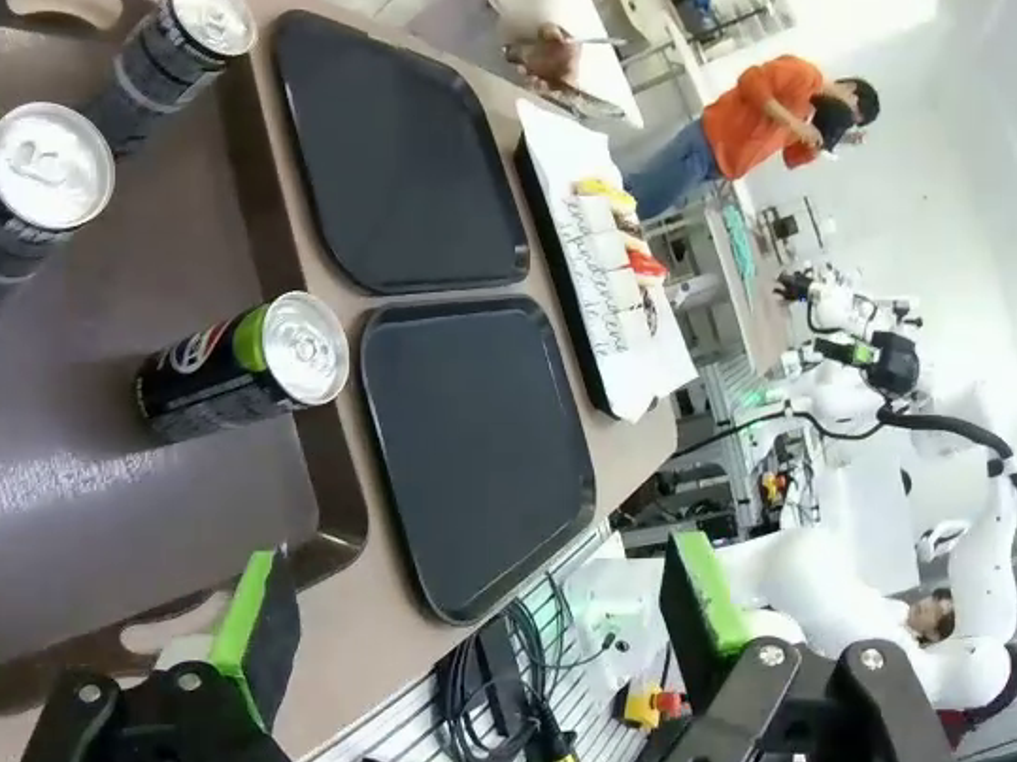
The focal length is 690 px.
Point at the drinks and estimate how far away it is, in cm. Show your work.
Position in the image: (242, 370)
Edge pixels: (221, 324), (263, 419)
Apparent span = sqrt((263 - 221)^2 + (419 - 324)^2) = 104 px
Real span ≈ 4.7 cm
Depth = focal length * real span / apparent span = 690 * 4.7 / 104 = 31.2 cm
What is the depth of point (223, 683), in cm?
10.2
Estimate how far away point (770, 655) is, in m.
0.08
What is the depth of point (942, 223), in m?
3.19
